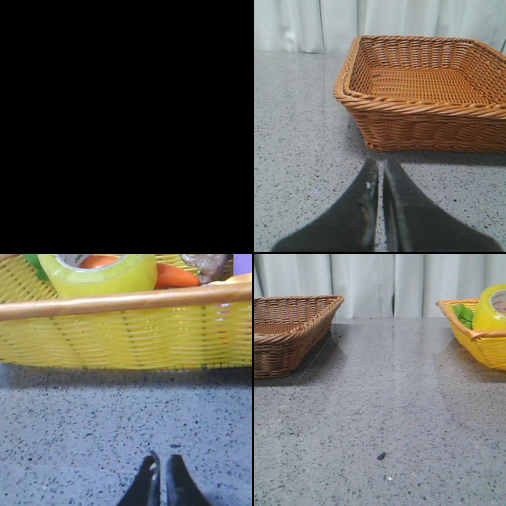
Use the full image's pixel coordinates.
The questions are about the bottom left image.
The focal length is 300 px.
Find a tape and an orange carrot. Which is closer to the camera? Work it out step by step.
Tape: pixel (104, 272), depth ~ 26.7 cm
Orange carrot: pixel (172, 277), depth ~ 32.8 cm
Depths: 26.7 < 32.8
Closer to the camera: tape
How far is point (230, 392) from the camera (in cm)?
20.6
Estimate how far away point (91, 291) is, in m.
0.273
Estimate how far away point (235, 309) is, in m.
0.160
